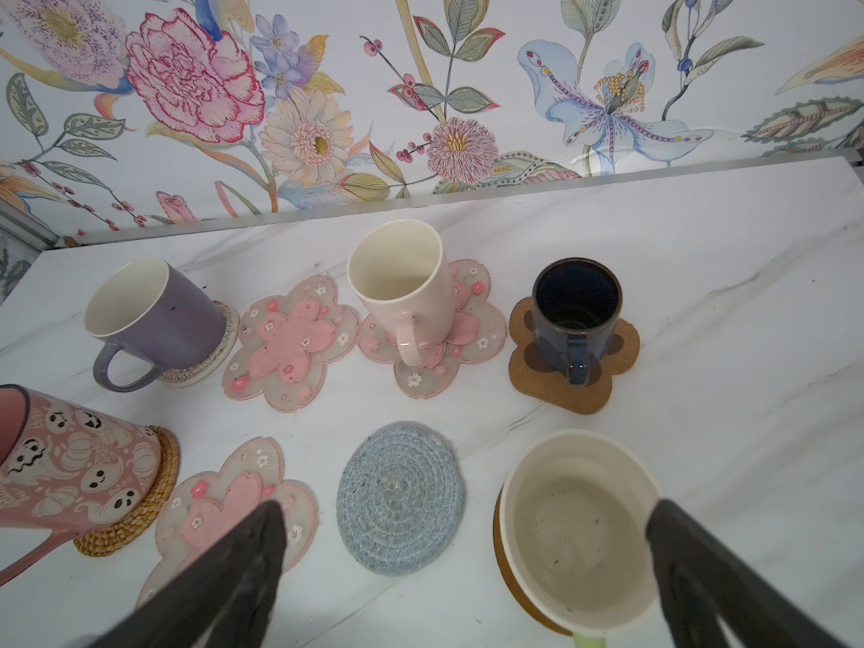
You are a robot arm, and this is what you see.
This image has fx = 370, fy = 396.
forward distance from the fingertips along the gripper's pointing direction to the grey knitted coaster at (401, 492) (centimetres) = 14.7
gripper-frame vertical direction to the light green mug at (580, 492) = down
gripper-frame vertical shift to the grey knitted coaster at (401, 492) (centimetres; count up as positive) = -17.3
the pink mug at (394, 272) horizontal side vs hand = left
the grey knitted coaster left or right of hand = left
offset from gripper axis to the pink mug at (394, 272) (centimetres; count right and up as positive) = (-5.9, -3.6)
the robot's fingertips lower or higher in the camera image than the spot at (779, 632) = higher
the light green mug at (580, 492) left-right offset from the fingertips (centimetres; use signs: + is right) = 8.8
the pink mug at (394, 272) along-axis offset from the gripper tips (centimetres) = 25.9
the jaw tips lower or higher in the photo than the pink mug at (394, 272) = lower
